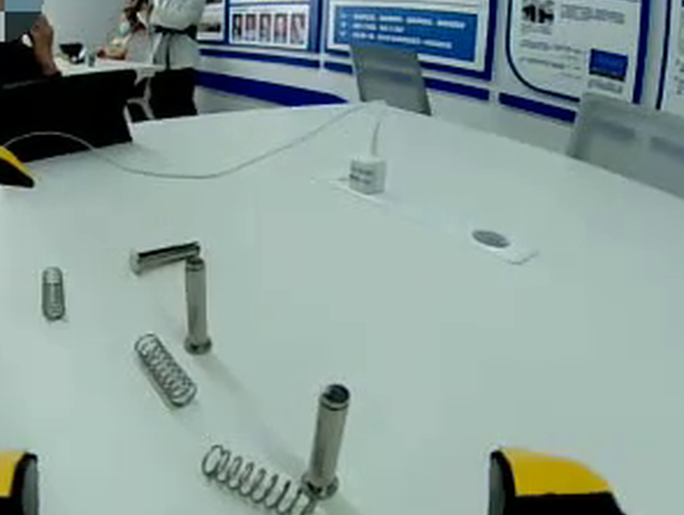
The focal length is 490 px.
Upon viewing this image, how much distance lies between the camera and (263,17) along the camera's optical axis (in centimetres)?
324.2

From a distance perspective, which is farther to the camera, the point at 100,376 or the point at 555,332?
the point at 555,332

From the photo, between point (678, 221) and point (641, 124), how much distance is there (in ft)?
0.959

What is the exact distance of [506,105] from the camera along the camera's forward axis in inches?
85.83

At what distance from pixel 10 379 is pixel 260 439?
146mm

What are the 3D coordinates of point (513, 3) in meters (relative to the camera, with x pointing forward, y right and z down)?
(1.948, 0.832, -1.135)

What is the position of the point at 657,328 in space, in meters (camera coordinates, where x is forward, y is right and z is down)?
(0.354, 0.272, 0.063)

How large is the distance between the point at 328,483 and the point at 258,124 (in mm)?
797

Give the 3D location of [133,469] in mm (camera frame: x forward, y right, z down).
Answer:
(193, -90, 98)

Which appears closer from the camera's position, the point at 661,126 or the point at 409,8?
the point at 661,126

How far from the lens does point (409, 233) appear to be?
0.481 m

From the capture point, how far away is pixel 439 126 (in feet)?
3.501

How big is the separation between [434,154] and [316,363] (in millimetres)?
602

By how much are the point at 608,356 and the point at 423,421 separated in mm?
165

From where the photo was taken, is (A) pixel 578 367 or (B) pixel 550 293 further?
(B) pixel 550 293

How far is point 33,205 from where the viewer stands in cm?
44.5

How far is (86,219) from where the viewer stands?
431 millimetres

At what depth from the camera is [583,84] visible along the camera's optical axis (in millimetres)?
1857

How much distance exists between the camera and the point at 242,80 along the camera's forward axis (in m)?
3.642

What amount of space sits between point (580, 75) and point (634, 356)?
1.937 meters

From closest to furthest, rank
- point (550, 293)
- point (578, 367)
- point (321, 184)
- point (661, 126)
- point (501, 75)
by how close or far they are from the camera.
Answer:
point (578, 367)
point (550, 293)
point (321, 184)
point (661, 126)
point (501, 75)

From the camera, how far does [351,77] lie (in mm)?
2843

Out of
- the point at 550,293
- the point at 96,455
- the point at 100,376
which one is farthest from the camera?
the point at 550,293
